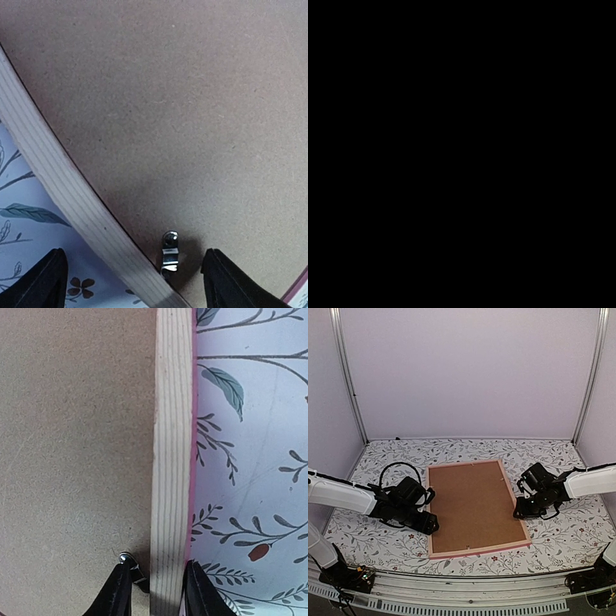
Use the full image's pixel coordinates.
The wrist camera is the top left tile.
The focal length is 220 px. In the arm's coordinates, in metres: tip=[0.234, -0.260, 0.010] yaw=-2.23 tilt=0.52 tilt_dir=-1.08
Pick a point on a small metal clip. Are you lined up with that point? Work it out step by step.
Small metal clip: at (171, 249)
Where the gripper would land: (135, 261)
Gap right in the image ≈ 0.017 m
Gap up in the image ≈ 0.004 m
Image right, in the arm's axes = (cos(yaw), sin(yaw)) = (cos(-2.23), sin(-2.23)) = (-0.612, -0.790)
Image up, in the arm's axes = (-sin(yaw), cos(yaw)) = (0.790, -0.612)
Move = gap right · image right + gap up · image up = 0.017 · (-0.612, -0.790) + 0.004 · (0.790, -0.612) = (-0.007, -0.016) m
Target = tip + move = (0.234, -0.260) + (-0.007, -0.016) = (0.227, -0.276) m
Distance to move = √((-0.007)² + (-0.016)²) = 0.017 m
Lined up (within 0.02 m)? 0.017 < 0.02, so yes
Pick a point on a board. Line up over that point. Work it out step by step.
Board: at (187, 116)
Where the gripper would land: (135, 261)
Gap right in the image ≈ 0.026 m
Gap up in the image ≈ 0.068 m
Image right, in the arm's axes = (cos(yaw), sin(yaw)) = (cos(-2.23), sin(-2.23)) = (-0.612, -0.790)
Image up, in the arm's axes = (-sin(yaw), cos(yaw)) = (0.790, -0.612)
Move = gap right · image right + gap up · image up = 0.026 · (-0.612, -0.790) + 0.068 · (0.790, -0.612) = (0.038, -0.062) m
Target = tip + move = (0.234, -0.260) + (0.038, -0.062) = (0.272, -0.322) m
Distance to move = √(0.038² + (-0.062)²) = 0.073 m
Lined up before moving (within 0.02 m)? 0.073 ≥ 0.02, so no
